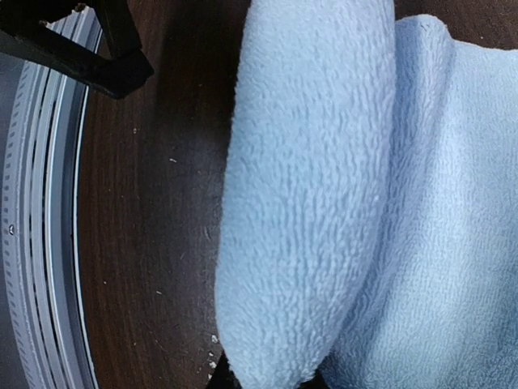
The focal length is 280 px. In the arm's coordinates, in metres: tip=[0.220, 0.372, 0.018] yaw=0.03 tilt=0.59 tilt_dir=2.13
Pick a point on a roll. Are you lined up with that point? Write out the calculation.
Roll: at (307, 203)
Where the gripper would land: (275, 329)
Error right in the picture ≈ 0.021 m
Error up in the picture ≈ 0.048 m
Picture right, in the arm's axes = (cos(yaw), sin(yaw)) = (cos(0.03), sin(0.03)) = (1.000, 0.030)
Picture up, in the arm's axes = (-sin(yaw), cos(yaw)) = (-0.030, 1.000)
Move = error right * picture right + error up * picture up = 0.021 * (1.000, 0.030) + 0.048 * (-0.030, 1.000) = (0.020, 0.049) m
New position = tip + move = (0.220, 0.372) + (0.020, 0.049) = (0.240, 0.421) m
Length of the move = sqrt(0.020^2 + 0.049^2) = 0.053 m
Lined up (within 0.02 m)? 0.053 >= 0.02, so no
